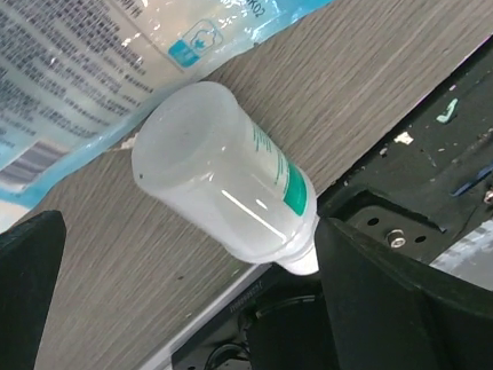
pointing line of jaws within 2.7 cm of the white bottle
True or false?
True
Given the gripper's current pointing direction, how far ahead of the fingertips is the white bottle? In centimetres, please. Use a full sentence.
Along where the gripper points, the separation between its tips and the white bottle is 1.5 cm.
